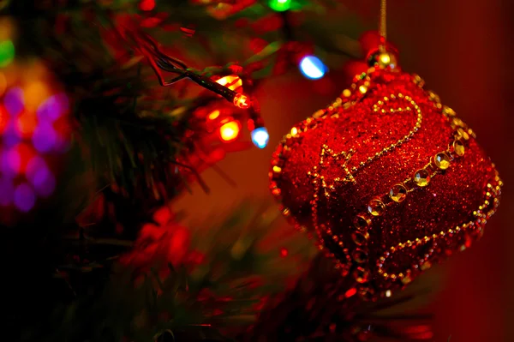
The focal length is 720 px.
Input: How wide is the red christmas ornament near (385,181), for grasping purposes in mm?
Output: 73
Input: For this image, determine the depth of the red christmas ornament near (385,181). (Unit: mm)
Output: 235
